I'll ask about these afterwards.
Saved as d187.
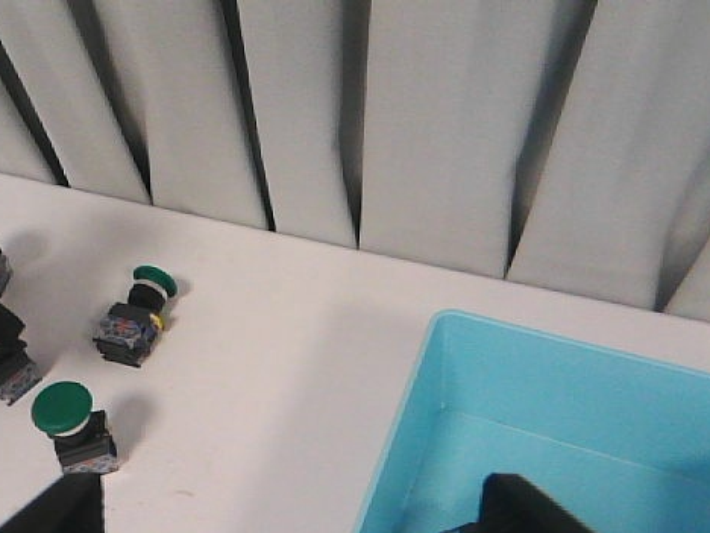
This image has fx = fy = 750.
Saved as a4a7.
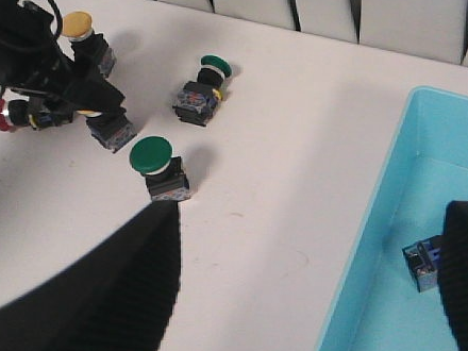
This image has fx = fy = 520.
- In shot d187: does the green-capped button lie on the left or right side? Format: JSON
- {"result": "left"}
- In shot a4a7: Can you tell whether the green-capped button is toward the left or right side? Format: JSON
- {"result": "left"}
